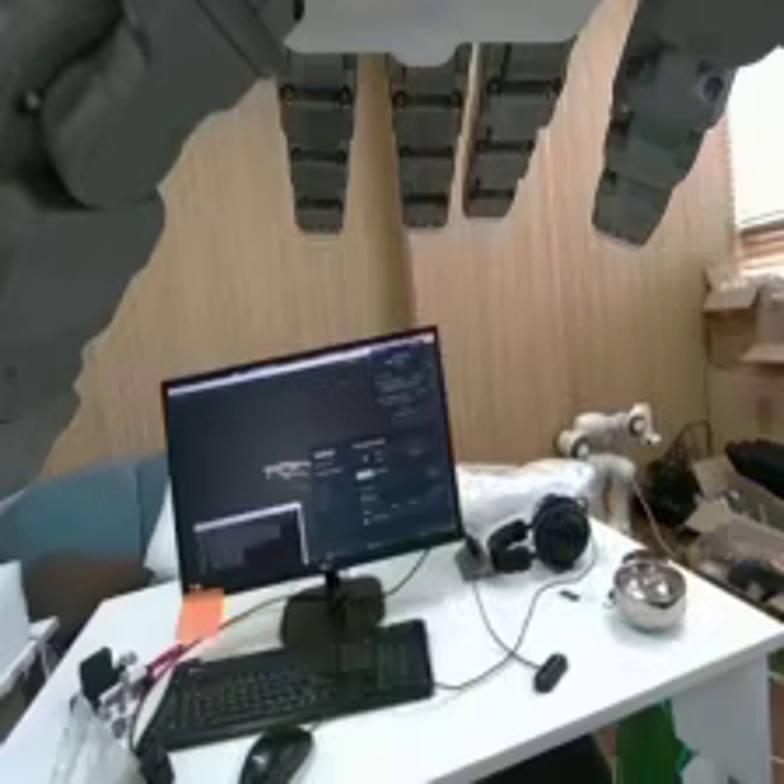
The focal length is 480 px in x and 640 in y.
Operator: Check which of the white table and the monitor is farther from the camera.
Robot: the monitor
Operator: 6.9 inches wide hole, the shiny round pot pass or not
Robot: yes
Operator: Of the keyboard and the mouse, which has the smaller depth?
Robot: the mouse
Operator: How big is the monitor along its longest side? (in inches)
Robot: 21.2 inches
Operator: Estimate how far from the lens the shiny round pot is. (in inches)
Robot: 30.3 inches
